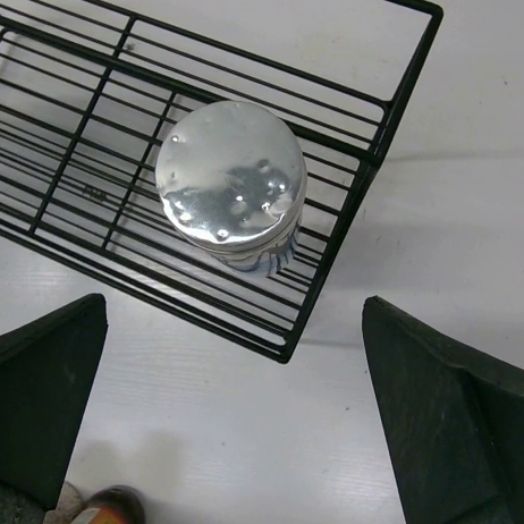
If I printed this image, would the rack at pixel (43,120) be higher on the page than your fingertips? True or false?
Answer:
True.
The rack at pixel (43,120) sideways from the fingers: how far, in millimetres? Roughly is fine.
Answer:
225 to the left
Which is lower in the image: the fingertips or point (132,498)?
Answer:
Point (132,498).
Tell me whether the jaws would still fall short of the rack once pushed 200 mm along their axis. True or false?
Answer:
True.
